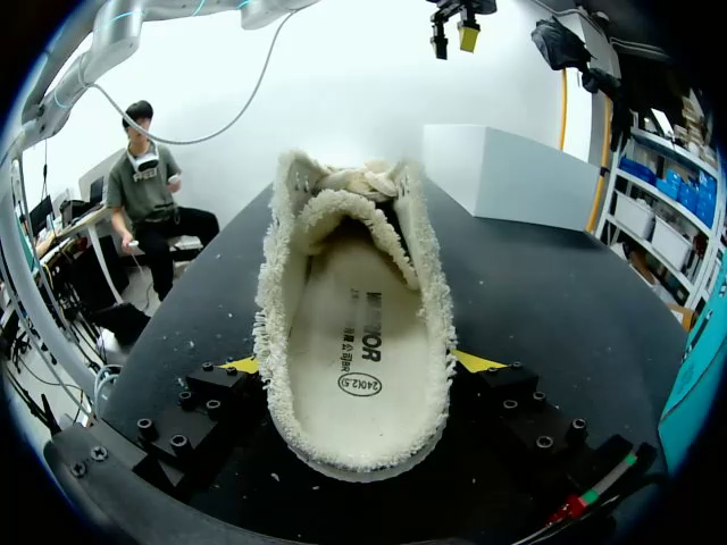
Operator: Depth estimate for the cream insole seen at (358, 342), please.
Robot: About 10.8 cm.
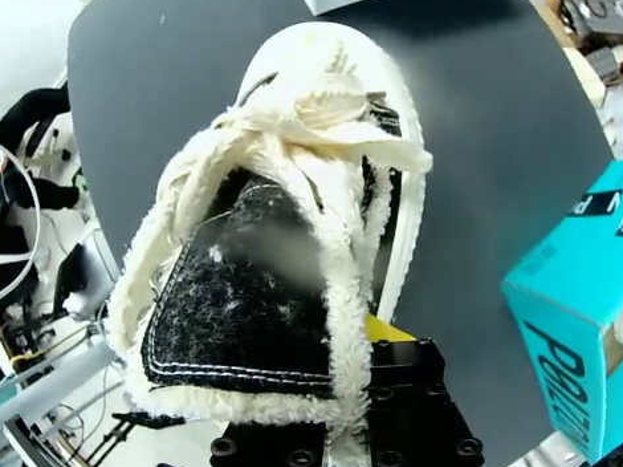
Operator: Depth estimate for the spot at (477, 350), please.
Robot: About 26.9 cm.
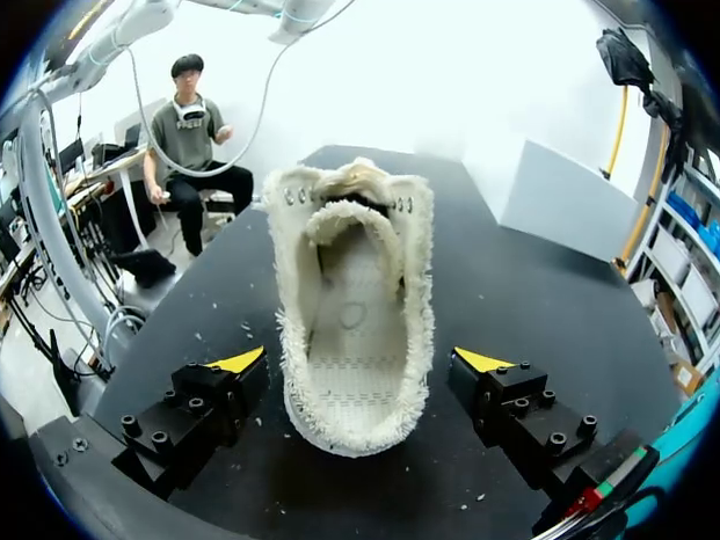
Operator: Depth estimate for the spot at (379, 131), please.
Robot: About 136.6 cm.
